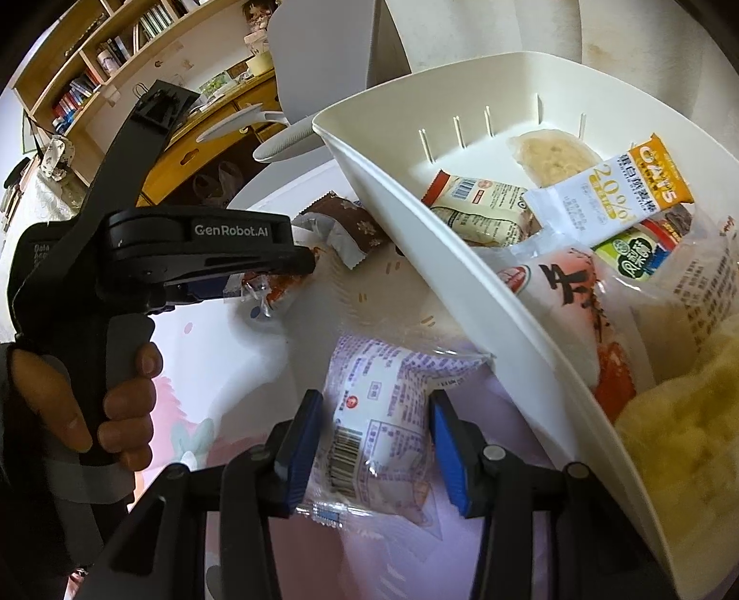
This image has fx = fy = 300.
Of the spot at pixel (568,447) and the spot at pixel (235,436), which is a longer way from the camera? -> spot at pixel (235,436)
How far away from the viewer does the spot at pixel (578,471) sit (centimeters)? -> 5.6
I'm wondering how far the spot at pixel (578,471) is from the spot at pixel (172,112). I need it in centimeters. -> 20.6
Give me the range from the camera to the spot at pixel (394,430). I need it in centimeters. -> 9.0
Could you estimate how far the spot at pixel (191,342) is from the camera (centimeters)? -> 23.2
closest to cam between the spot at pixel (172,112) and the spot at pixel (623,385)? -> spot at pixel (623,385)
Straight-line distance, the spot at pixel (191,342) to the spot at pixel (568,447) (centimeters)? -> 28.1
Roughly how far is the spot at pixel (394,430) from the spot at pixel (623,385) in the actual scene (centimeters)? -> 8.3
